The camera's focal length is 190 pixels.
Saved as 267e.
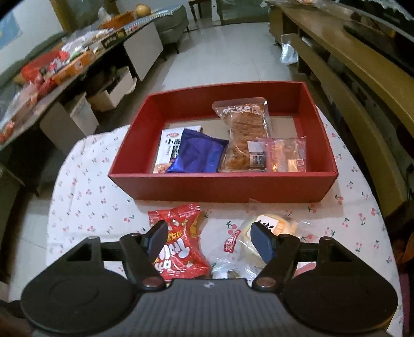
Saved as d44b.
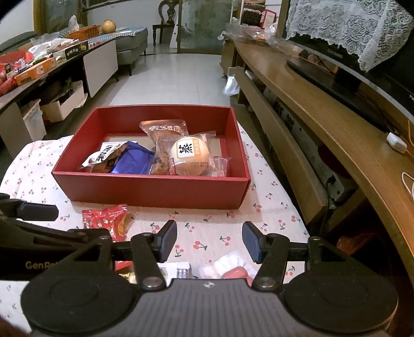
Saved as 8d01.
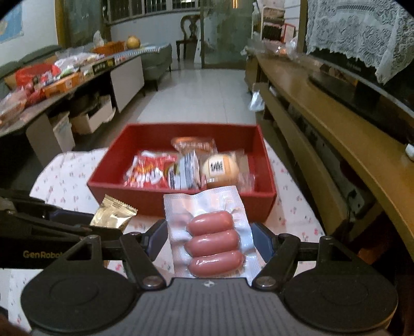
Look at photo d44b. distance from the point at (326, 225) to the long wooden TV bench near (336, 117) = 21 cm.
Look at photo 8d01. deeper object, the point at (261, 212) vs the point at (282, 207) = The point at (282, 207).
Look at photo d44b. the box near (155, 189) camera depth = 25 cm.
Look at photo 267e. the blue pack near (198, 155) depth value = 28 cm.
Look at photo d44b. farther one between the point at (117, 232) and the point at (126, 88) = The point at (126, 88).
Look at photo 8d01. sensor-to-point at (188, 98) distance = 145 cm.
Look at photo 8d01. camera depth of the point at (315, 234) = 28 cm.
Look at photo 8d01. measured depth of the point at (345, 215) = 24 cm.
